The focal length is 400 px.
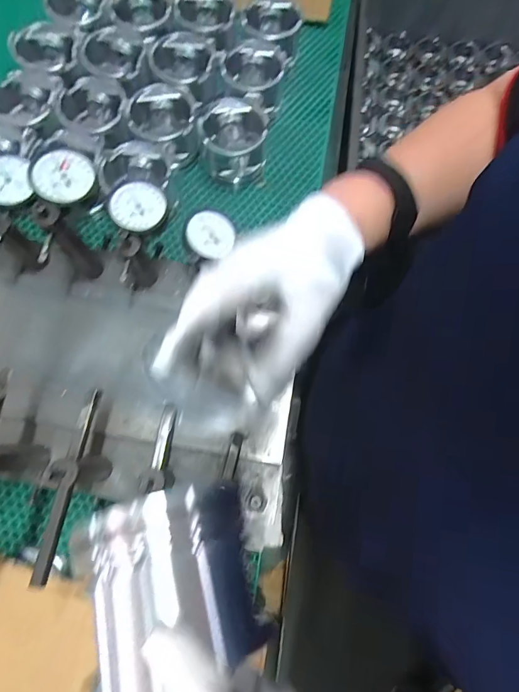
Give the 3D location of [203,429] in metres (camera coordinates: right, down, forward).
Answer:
(-0.055, 0.082, 0.395)

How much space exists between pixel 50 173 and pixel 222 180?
1.085 feet

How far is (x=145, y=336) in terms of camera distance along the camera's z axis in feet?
1.355

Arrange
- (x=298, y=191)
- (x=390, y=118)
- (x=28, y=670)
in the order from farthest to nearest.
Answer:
(x=390, y=118) > (x=298, y=191) > (x=28, y=670)

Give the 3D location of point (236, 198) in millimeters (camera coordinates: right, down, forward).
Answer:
(-36, -235, 639)

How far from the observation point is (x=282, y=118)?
71.6 centimetres

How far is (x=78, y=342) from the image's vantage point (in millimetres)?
413

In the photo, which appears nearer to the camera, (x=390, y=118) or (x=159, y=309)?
(x=159, y=309)

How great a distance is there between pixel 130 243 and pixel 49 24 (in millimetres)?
507

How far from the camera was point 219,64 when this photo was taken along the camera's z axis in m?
0.620

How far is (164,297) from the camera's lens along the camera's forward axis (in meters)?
0.423

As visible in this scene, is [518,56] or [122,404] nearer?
[122,404]

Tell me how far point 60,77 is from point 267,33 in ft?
1.134

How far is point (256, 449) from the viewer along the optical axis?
0.386 meters

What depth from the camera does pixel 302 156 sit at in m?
0.683

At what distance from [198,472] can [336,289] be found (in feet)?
0.779

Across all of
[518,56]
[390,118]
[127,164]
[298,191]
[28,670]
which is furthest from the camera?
[518,56]

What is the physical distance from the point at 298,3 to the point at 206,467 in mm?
1177

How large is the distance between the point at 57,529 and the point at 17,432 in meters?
0.122

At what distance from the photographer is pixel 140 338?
0.413 m

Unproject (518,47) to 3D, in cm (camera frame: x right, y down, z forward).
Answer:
(109.2, -126.2, 169.7)

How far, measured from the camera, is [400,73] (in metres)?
1.748

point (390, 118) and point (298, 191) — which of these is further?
point (390, 118)
